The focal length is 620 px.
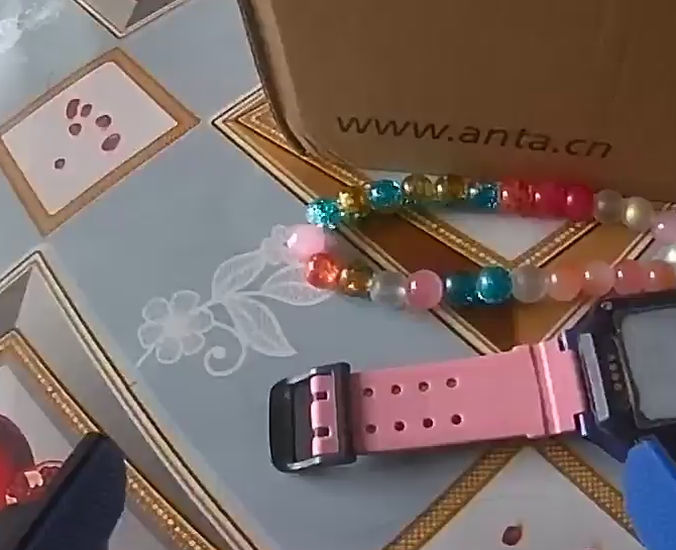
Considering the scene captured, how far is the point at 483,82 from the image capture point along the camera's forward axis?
0.478 feet

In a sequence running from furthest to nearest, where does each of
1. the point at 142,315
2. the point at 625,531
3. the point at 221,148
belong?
the point at 221,148 > the point at 142,315 > the point at 625,531

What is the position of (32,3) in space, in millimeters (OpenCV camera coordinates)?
(-158, -138, 270)

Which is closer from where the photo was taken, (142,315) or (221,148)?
(142,315)

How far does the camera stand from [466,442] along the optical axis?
5.55 inches

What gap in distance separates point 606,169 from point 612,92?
30mm

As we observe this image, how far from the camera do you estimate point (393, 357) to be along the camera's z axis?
158 millimetres

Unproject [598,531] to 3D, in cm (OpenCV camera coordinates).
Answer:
(6.1, 6.1, 12.8)

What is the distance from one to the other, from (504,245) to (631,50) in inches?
2.59

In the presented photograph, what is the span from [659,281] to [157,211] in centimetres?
15.1

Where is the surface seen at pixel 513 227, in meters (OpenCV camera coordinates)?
(0.050, -0.014, 0.172)

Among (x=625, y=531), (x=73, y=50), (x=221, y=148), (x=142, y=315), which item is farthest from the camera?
(x=73, y=50)

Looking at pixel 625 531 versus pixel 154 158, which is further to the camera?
pixel 154 158

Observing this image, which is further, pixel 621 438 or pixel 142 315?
pixel 142 315

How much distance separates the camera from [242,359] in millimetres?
163

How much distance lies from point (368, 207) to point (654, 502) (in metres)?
0.112

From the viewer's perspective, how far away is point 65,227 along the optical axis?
0.632 ft

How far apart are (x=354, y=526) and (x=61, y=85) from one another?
20.3 cm

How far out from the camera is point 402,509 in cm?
13.9

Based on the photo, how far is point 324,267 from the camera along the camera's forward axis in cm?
16.7

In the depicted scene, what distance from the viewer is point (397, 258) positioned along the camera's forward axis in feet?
0.564

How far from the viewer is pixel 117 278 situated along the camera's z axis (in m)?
0.180

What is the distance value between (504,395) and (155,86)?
167 millimetres
